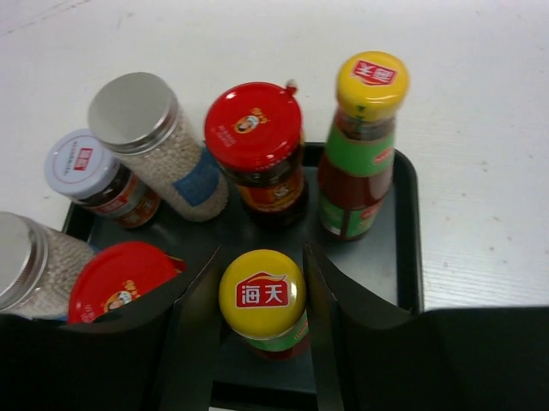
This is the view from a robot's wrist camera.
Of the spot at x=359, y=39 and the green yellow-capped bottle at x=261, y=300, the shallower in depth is the green yellow-capped bottle at x=261, y=300.
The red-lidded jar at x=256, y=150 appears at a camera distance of 0.211 m.
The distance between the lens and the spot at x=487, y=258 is 0.299 m.
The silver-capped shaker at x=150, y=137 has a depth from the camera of 0.212 m.
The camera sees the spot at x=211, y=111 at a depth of 0.226 m.
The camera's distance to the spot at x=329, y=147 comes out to 0.202 m.
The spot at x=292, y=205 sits 0.298 m from the camera.
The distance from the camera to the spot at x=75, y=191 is 0.265 m.
